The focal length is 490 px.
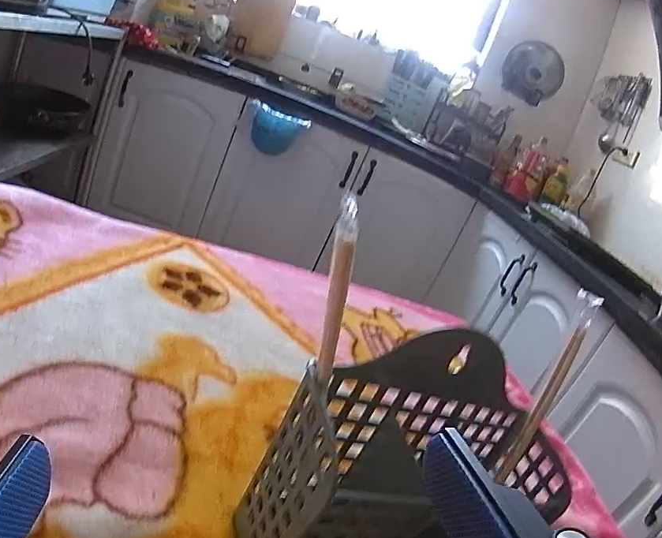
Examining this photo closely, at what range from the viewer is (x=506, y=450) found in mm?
301

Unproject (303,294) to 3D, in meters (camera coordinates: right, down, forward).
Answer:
(-0.034, 0.032, 0.608)

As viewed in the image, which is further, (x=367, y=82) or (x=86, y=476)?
(x=367, y=82)

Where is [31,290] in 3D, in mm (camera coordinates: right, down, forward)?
(-260, 15, 369)

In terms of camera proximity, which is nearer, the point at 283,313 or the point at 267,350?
the point at 267,350

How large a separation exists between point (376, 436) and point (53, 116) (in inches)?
49.10

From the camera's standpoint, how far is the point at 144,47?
4.382 feet

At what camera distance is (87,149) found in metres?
1.40

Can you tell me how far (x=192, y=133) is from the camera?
145.8cm

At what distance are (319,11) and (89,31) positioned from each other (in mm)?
1135

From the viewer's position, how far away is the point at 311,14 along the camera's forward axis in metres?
1.89

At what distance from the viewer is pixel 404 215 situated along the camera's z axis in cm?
161.4

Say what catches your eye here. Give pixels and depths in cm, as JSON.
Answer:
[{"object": "dark green perforated utensil holder", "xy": [308, 506], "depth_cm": 19.5}]

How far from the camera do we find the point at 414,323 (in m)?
0.70

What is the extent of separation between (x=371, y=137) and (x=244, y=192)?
1.459ft

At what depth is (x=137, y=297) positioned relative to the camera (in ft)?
1.44

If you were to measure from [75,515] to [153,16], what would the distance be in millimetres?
1964

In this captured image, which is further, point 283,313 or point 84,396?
point 283,313
